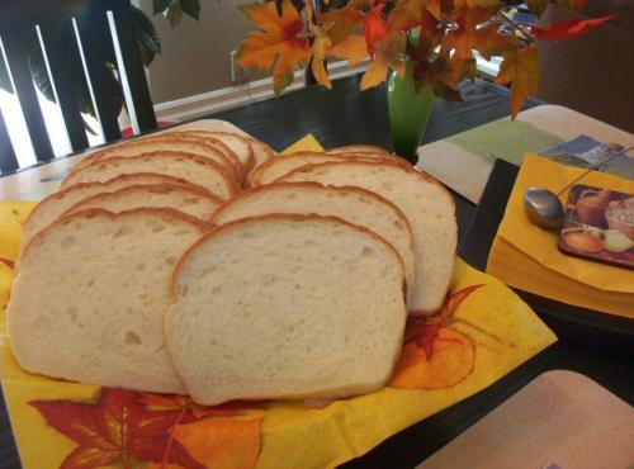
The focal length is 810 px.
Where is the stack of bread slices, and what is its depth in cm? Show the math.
Pixel: (228, 266)
Endpoints: (12, 289), (453, 251)
Apparent size = √((453 - 12)² + (289 - 251)²) = 443 px
Actual size ≈ 25.0 cm
Distance = focal length · actual size / apparent size = 810 · 25.0 / 443 = 45.7 cm
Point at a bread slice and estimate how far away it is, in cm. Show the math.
Pixel: (287, 311)
Endpoints: (165, 326), (401, 295)
Apparent size = √((401 - 165)² + (326 - 295)²) = 238 px
Actual size ≈ 13.2 cm
Distance = focal length · actual size / apparent size = 810 · 13.2 / 238 = 44.9 cm
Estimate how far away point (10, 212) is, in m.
0.55
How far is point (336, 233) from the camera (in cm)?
46.2
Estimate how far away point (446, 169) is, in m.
0.67
